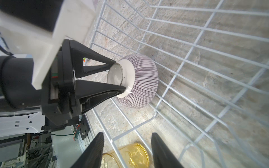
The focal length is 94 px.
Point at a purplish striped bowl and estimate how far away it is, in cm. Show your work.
Position in the image: (143, 84)
Edges: (122, 58), (148, 103)
Size in the image = sqrt((148 - 122)^2 + (103 - 58)^2) = 52 px
Real size: about 9.4 cm
Distance from the camera = focal length * real size / size in the image = 94 * 9.4 / 52 = 17.0 cm
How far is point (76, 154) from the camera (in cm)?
46.9
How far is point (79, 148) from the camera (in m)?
0.45
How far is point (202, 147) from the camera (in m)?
0.16
